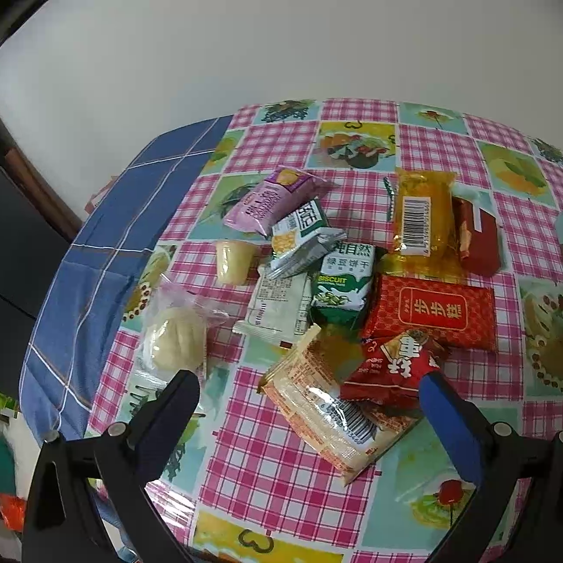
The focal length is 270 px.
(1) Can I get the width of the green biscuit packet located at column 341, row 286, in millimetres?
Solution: It measures about 48 millimeters.
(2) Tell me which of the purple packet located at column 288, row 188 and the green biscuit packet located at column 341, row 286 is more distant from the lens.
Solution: The purple packet is more distant.
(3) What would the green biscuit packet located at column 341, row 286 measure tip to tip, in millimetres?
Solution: Approximately 69 millimeters.
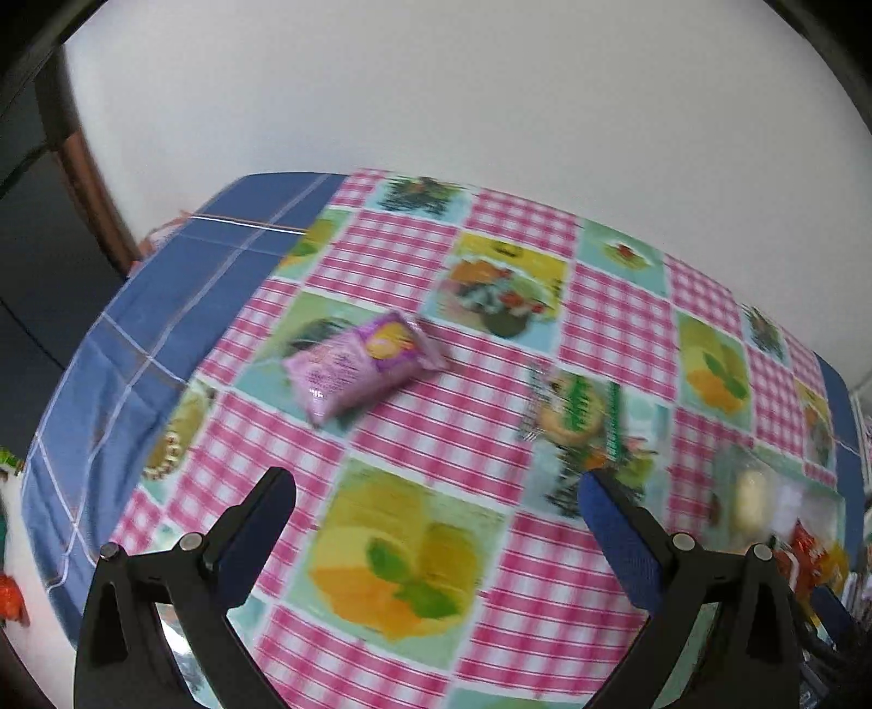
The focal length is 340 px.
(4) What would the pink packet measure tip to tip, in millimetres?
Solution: Approximately 103 millimeters.
